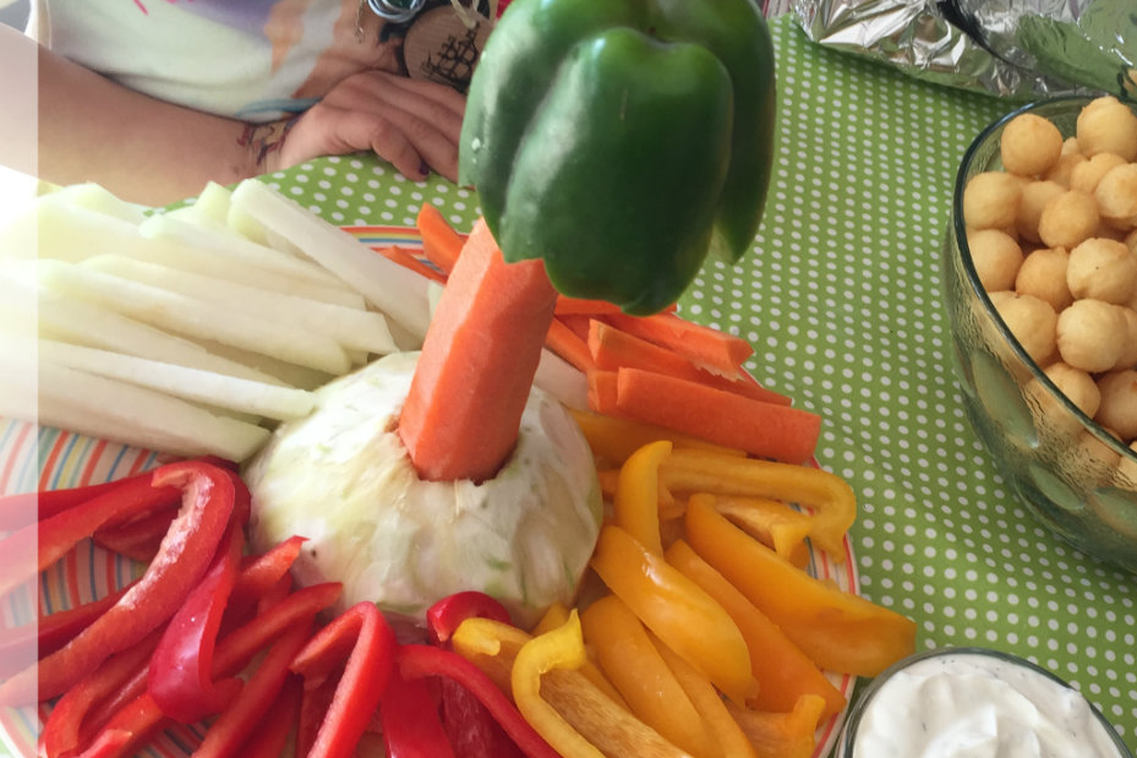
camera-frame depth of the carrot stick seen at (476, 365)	40.4 centimeters
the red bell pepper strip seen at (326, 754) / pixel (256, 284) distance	17.3 centimeters
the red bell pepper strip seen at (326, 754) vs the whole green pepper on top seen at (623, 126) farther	the red bell pepper strip
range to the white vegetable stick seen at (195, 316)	46.2 centimeters
